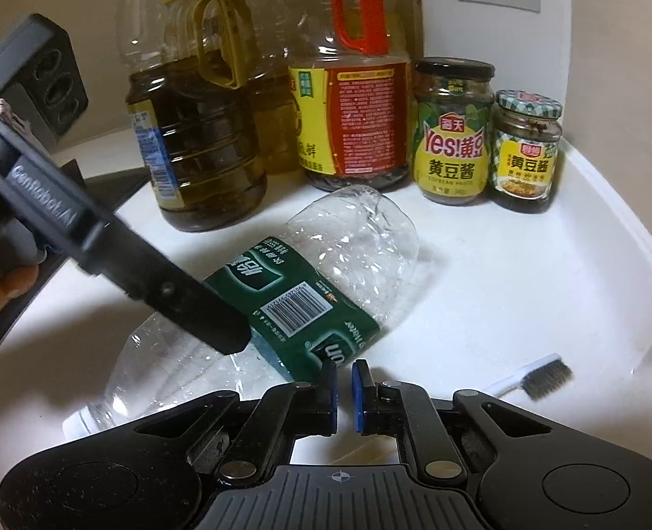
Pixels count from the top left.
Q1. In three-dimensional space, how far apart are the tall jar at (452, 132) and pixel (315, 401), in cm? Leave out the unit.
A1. 23.2

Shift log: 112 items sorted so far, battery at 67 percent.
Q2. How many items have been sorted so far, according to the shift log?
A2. 112 items

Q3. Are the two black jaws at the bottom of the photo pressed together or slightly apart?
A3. They are slightly apart, with a narrow gap between their tips.

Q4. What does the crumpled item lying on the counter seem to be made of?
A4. It seems to be made of thin, clear plastic.

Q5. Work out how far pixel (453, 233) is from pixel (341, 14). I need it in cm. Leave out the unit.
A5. 19.9

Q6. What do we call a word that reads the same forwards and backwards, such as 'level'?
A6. It is called a palindrome.

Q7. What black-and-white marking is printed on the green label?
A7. A barcode

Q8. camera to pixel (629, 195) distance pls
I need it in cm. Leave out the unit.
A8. 16.4

